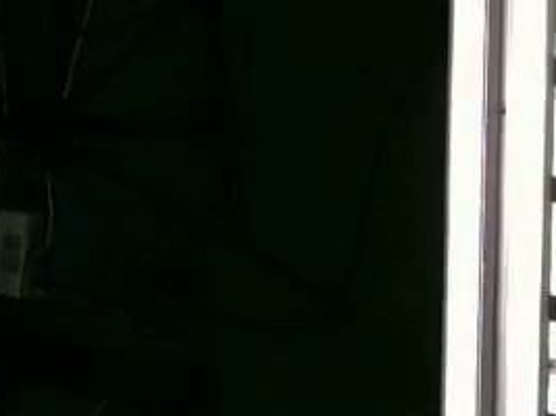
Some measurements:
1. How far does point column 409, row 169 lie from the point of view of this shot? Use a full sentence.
Measured from the camera, point column 409, row 169 is 1.17 meters away.
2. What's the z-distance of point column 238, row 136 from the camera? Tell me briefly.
The depth at point column 238, row 136 is 1.34 meters.
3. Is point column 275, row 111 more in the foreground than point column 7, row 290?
yes
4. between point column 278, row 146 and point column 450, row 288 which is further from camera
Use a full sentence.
Of the two, point column 278, row 146 and point column 450, row 288, the farther is point column 278, row 146.
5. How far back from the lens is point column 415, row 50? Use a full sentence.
The camera is separated from point column 415, row 50 by 1.15 meters.
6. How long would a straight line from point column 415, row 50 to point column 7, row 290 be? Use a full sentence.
The direct distance between point column 415, row 50 and point column 7, row 290 works out to 0.92 meters.
